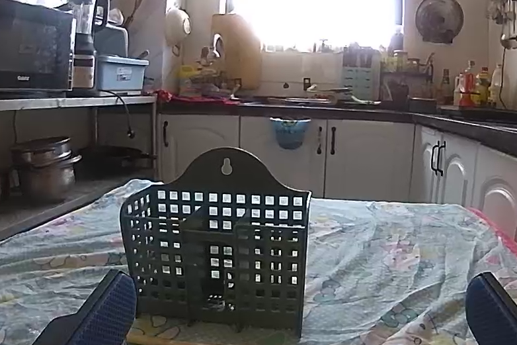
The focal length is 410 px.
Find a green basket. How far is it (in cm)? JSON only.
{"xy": [214, 241], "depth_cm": 35.1}
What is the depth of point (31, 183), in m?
1.132
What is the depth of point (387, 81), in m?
2.294
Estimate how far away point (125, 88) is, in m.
1.697
